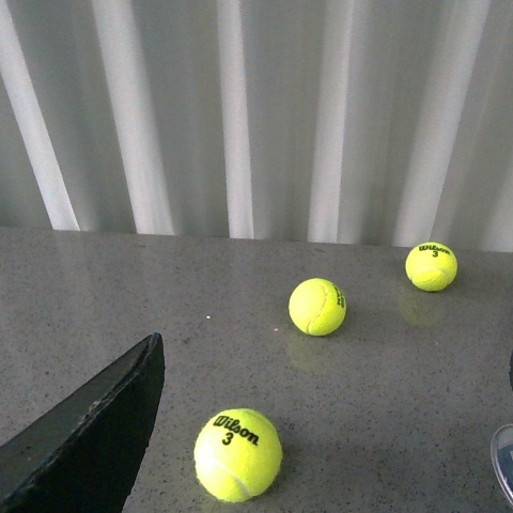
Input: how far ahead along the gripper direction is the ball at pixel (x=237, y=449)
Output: 12.4 cm.
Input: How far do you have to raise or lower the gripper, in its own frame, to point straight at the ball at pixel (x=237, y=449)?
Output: Down by 20.5 cm.
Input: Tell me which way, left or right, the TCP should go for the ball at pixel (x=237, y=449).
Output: Left.
